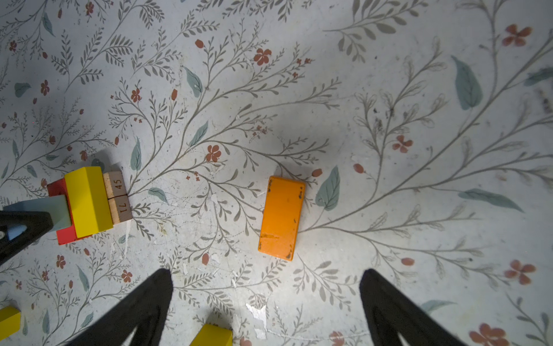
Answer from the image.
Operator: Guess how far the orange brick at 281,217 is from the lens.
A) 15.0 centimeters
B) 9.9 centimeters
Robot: A
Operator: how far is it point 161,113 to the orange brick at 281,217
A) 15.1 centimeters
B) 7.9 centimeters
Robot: A
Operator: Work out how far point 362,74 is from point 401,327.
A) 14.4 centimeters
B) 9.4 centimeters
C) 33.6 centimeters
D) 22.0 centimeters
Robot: A
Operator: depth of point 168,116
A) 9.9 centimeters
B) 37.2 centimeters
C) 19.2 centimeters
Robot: C
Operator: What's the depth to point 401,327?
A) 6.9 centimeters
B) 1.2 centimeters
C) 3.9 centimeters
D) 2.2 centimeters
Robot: A
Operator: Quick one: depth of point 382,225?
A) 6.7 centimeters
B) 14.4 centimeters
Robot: B
